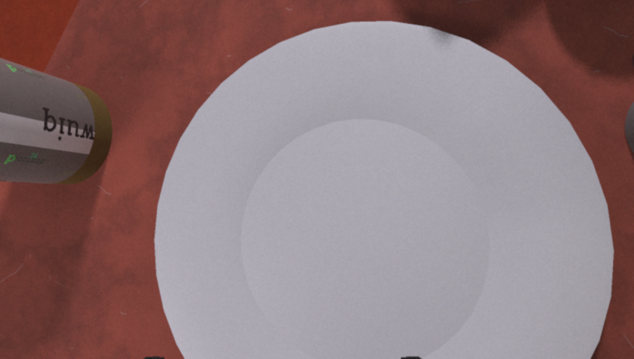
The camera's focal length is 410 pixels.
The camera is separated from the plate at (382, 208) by 217 millimeters.
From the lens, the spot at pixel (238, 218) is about 236 millimeters away.
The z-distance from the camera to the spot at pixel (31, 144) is 214 millimeters.
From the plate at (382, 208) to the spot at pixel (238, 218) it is 83 millimeters.
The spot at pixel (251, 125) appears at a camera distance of 231 millimeters.
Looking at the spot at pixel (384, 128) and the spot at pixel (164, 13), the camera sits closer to the spot at pixel (384, 128).
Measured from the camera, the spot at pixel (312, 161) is 228 millimeters away.
